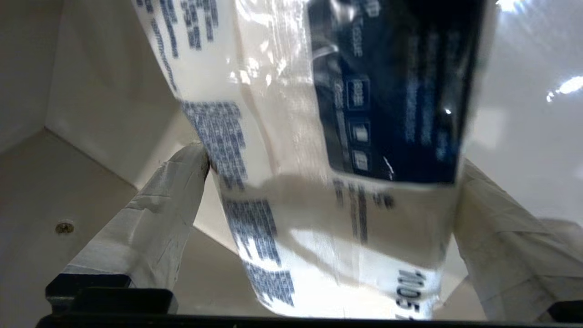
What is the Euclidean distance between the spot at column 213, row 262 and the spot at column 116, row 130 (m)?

About 0.103 metres apart.

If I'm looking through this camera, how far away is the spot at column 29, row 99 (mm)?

That's 143 millimetres.

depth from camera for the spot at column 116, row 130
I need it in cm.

16.6 centimetres, roughly.

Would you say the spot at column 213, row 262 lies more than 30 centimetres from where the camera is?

no

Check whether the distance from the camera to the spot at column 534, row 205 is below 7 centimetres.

no

